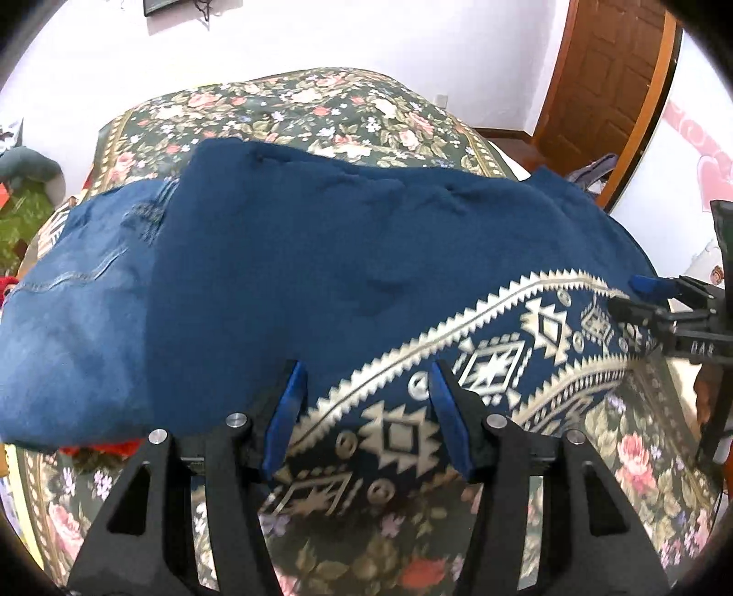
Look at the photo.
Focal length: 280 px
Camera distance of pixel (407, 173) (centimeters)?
19.3 cm

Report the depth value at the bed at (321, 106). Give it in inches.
14.8 in

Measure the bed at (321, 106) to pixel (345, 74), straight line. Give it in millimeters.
155 mm

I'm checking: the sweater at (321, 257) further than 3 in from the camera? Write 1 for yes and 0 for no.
1

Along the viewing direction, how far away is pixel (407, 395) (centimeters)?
12.1 cm

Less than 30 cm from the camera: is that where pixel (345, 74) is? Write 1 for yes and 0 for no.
0

